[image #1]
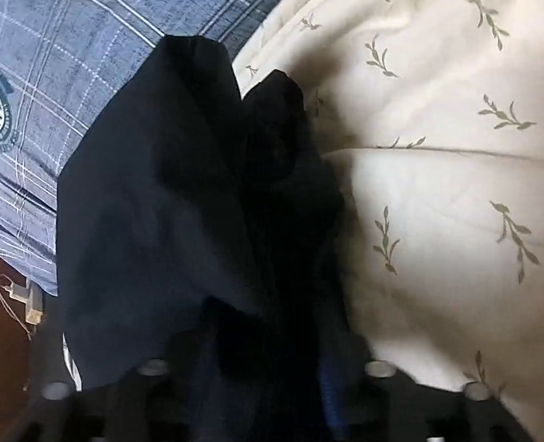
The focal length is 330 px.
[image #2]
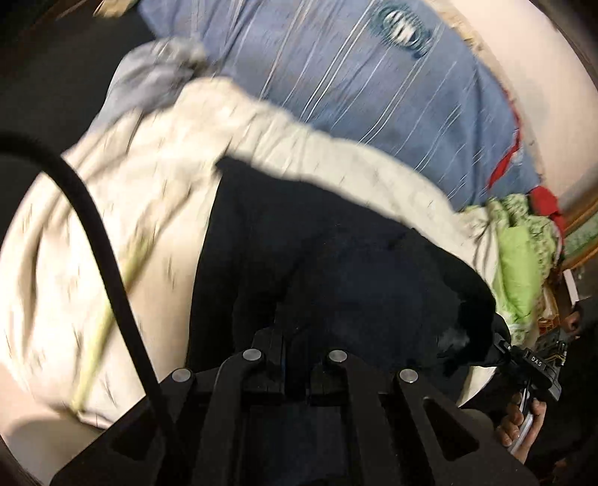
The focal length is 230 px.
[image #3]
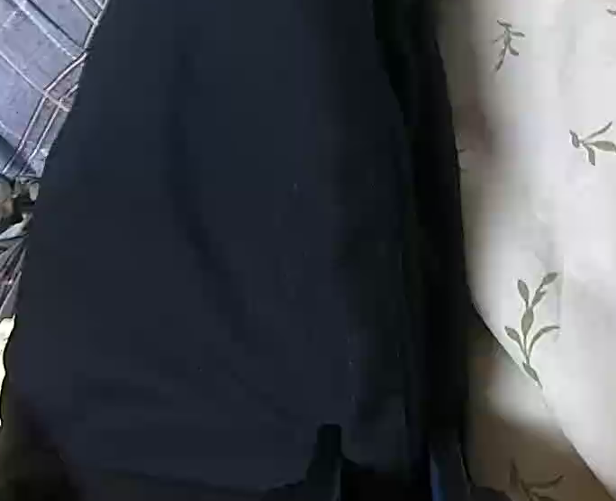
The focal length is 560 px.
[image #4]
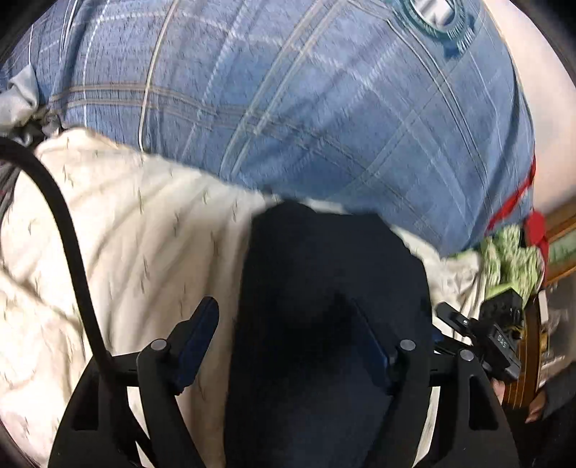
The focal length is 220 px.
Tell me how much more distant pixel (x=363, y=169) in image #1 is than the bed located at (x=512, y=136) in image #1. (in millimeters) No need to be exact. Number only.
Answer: 54
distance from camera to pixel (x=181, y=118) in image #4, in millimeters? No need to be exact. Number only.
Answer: 166
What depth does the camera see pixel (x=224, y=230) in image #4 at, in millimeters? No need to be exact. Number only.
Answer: 200
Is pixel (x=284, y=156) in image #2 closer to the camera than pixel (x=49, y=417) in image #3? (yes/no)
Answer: no
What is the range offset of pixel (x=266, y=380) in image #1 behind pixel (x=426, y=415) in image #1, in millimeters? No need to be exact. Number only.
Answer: 49
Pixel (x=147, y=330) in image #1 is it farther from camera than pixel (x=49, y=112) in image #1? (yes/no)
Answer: no
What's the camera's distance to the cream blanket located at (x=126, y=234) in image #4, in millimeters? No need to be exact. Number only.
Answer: 143
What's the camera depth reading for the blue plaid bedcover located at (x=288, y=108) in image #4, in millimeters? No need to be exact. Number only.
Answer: 176
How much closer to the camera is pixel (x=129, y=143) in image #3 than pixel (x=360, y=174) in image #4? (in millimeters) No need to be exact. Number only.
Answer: 55
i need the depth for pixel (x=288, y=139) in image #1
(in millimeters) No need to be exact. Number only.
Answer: 145
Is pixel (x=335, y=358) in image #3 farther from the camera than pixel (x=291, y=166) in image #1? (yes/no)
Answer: no
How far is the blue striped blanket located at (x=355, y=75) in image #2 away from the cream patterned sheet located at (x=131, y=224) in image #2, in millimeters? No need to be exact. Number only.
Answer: 464
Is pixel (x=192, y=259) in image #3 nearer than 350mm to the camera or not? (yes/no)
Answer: yes
